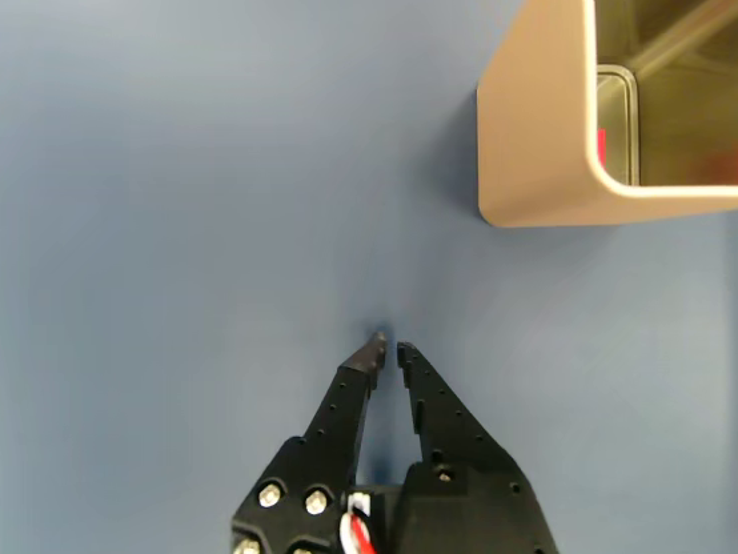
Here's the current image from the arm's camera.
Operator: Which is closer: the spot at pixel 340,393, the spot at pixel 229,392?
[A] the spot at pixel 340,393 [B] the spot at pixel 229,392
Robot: [A] the spot at pixel 340,393
